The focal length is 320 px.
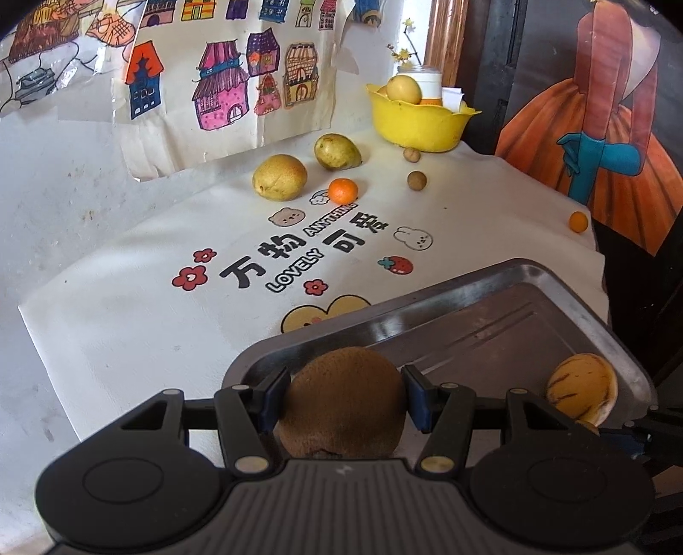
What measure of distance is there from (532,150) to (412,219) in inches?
25.12

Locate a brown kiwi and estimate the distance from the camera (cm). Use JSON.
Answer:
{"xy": [342, 404], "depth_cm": 11.8}

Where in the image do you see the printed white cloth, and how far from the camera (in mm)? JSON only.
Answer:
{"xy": [171, 325], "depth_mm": 208}

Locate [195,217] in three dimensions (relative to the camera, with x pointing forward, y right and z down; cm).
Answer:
(31.1, -16.2, -8.7)

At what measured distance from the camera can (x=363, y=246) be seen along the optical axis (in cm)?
29.8

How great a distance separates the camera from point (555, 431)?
64mm

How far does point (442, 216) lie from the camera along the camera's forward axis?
0.361m

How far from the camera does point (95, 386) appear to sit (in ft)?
0.529

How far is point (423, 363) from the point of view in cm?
20.3

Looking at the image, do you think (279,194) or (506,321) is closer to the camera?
(506,321)

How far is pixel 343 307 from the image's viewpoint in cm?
23.9

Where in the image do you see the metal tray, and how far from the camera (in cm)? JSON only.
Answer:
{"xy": [491, 325], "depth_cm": 23.3}

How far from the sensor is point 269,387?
0.115 metres

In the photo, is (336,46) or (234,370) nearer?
(234,370)

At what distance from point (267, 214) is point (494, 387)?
27.3cm

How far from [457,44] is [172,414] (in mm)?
736

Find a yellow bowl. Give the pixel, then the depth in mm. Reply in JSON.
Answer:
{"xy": [416, 122], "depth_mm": 461}

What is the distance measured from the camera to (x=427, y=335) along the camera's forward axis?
0.219 m

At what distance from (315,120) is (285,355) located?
433mm

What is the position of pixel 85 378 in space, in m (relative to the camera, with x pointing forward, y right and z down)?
(0.163, -0.184, 0.058)

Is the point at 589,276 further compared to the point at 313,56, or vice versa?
the point at 313,56
